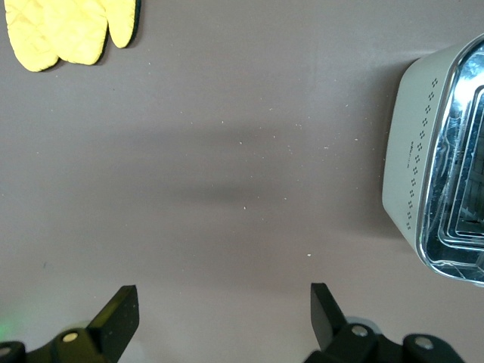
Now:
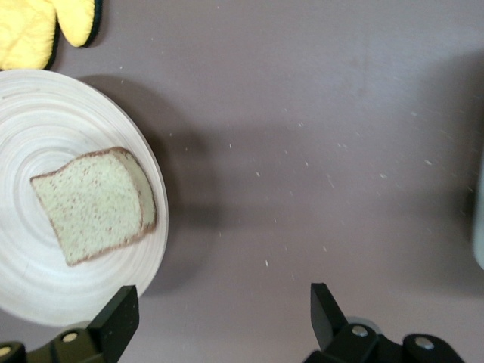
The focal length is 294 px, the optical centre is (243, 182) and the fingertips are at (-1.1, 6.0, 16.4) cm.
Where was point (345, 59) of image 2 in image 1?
[302, 65]
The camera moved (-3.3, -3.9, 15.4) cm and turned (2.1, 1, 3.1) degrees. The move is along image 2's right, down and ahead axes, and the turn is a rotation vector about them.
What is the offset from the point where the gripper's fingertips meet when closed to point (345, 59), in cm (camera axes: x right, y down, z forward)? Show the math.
In image 1: (302, 65)
Lens distortion: small
Corrected for the turn = (302, 65) rotated by (-2.1, -1, -3.1) degrees = (290, 75)
Parallax in x = 290 − 345 = -55 px
Pixels from centre = 290 − 243 = 47 px
Depth = (focal length × move right − pixels from centre × move ahead) ÷ parallax = (294 × (-3.3) − 47 × 15.4) ÷ (-55) = (-970.2 − 723.8) ÷ (-55) = -1694 ÷ (-55) = 30.8 cm
Right of the camera ≈ 10.8 cm
Down from the camera ≈ -13.0 cm
Offset = (right, down, depth) − fingertips = (10.8, -13.0, 30.8) − (-1.1, 6.0, 16.4) = (11.9, -19.0, 14.4) cm
Is that point where the fingertips would close? no
